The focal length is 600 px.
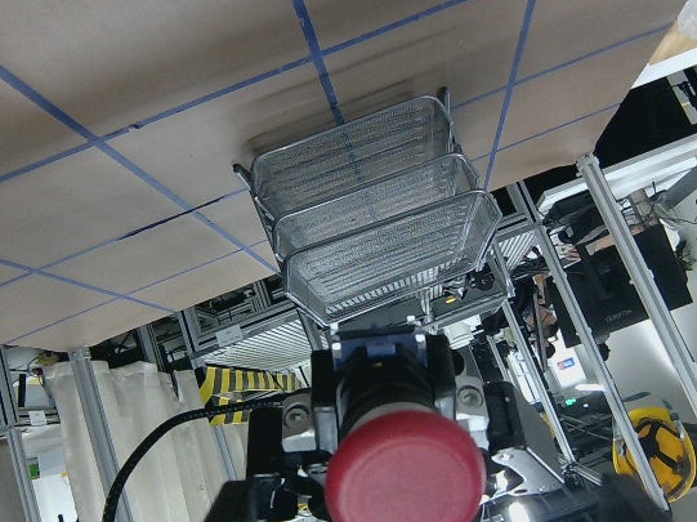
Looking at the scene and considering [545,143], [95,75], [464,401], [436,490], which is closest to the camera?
[436,490]

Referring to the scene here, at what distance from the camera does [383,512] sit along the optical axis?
0.194 meters

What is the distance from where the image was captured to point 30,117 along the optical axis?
557 millimetres

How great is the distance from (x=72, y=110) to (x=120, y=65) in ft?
0.243

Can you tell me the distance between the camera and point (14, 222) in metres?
0.727

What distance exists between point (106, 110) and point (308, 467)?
46.7 centimetres

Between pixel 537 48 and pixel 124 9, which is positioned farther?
pixel 537 48

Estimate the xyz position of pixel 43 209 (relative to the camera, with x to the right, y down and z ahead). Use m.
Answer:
(-0.360, -0.061, 0.723)

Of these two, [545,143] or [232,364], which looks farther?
[232,364]

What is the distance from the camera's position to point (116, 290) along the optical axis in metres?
1.075

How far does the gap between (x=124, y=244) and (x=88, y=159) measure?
0.263 metres

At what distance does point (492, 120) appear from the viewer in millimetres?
911

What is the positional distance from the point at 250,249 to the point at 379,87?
488mm

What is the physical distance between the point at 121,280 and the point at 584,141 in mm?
899

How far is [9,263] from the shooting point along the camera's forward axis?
0.831m

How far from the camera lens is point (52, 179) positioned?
0.668 meters

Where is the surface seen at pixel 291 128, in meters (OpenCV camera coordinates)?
(-0.069, -0.161, 0.734)

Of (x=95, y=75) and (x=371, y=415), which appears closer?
(x=371, y=415)

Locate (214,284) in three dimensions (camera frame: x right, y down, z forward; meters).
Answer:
(-0.275, 0.048, 1.242)

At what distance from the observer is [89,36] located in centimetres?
48.7

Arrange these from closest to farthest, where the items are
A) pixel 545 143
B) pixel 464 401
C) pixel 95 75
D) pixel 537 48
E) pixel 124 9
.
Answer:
pixel 464 401 < pixel 124 9 < pixel 95 75 < pixel 537 48 < pixel 545 143

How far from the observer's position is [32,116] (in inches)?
21.89

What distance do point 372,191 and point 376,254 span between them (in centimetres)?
8.6
